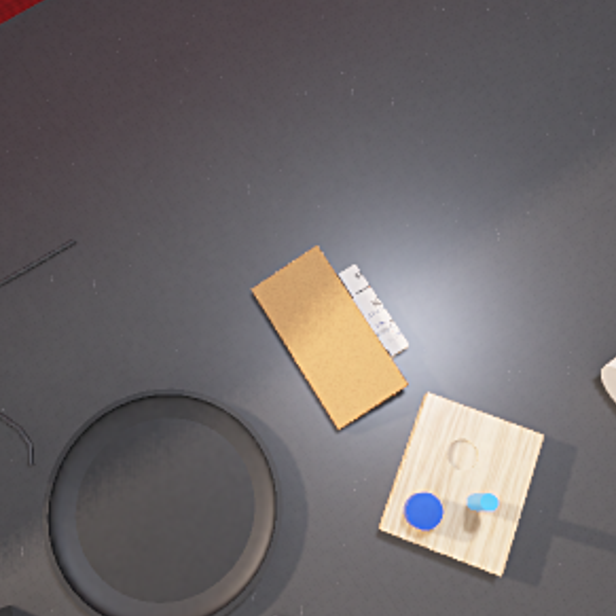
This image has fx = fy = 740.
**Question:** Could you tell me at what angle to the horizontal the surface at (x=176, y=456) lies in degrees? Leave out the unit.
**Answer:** 0

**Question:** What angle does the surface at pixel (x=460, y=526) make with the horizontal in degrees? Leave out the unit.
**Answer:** 0

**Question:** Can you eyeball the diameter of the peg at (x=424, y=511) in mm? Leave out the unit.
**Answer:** 30

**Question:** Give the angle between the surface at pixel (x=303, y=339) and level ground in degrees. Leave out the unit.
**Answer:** 12

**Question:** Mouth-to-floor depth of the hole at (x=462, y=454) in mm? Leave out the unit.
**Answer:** 4

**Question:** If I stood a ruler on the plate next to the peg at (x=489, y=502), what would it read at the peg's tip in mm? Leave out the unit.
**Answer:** 57

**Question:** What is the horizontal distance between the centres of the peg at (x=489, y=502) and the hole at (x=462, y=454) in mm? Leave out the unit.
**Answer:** 40

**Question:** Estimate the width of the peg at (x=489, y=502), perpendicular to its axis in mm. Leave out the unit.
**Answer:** 14

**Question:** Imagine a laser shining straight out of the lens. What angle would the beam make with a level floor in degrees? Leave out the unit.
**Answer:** 75

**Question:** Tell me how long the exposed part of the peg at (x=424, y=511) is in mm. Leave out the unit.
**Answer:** 24

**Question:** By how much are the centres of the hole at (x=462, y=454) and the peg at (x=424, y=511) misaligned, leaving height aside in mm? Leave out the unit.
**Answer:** 60

